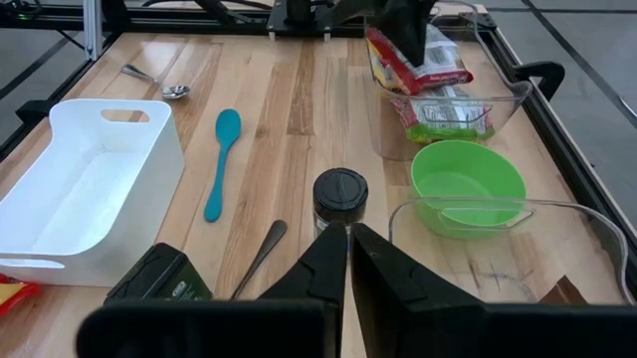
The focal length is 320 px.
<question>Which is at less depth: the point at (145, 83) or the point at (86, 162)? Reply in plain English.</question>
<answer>Weighing the point at (145, 83) against the point at (86, 162) for camera distance, the nearer is the point at (86, 162).</answer>
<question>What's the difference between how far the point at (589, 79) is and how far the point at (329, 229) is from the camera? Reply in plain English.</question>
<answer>The point at (589, 79) sits deeper in the scene than the point at (329, 229), by 211.2 cm.</answer>
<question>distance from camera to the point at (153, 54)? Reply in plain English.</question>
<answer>The point at (153, 54) appears at a camera distance of 59.8 cm.</answer>
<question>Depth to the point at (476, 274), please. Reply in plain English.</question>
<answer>The depth of the point at (476, 274) is 32.3 cm.</answer>
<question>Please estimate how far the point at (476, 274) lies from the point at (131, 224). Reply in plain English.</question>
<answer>In the real scene, the point at (476, 274) and the point at (131, 224) are separated by 33.6 cm, point to point.</answer>
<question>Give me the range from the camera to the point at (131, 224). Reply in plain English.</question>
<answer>Relative to the camera, the point at (131, 224) sits at a depth of 29.3 cm.</answer>
